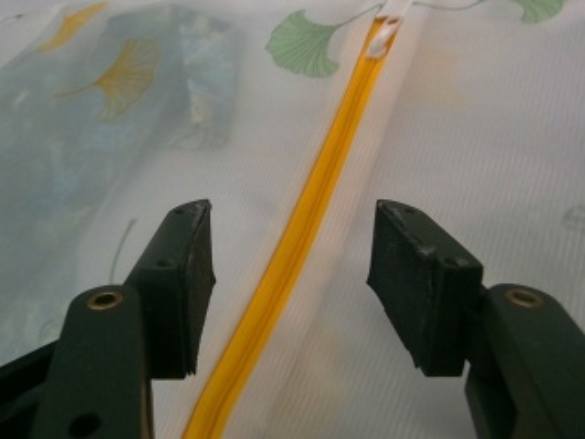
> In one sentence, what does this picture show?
Two black gripper jaws are held over a whitish, translucent item with a yellow zipper and green and yellow leaf prints.
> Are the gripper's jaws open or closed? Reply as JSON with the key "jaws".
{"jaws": "open"}
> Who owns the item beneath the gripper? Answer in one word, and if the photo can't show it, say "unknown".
Unknown
> Quick one: the spot at pixel x=132, y=42 or the zipper seen at x=313, y=200, which is farther out from the camera? Answer in a sentence.
Out of the zipper seen at x=313, y=200 and the spot at pixel x=132, y=42, the one further from the camera is the spot at pixel x=132, y=42.
